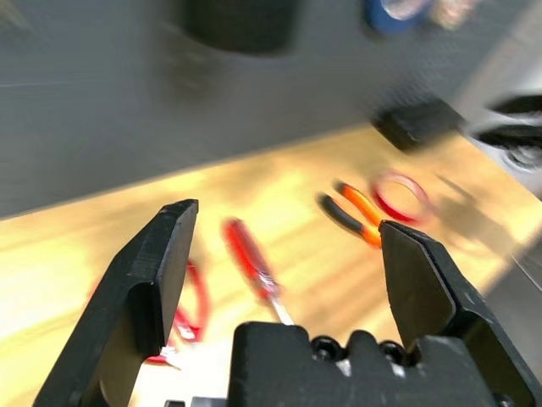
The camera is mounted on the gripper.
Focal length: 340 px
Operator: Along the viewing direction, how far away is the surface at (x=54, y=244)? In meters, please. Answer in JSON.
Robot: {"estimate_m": 0.291}
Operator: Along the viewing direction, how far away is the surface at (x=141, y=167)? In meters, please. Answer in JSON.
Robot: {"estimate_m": 0.316}
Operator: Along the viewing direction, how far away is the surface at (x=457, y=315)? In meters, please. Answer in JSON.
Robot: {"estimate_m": 0.078}
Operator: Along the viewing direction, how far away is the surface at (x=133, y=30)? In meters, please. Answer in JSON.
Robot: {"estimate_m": 0.230}
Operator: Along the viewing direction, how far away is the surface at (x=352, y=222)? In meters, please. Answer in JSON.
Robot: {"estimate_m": 0.377}
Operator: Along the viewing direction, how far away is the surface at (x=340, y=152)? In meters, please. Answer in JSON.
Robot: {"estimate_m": 0.479}
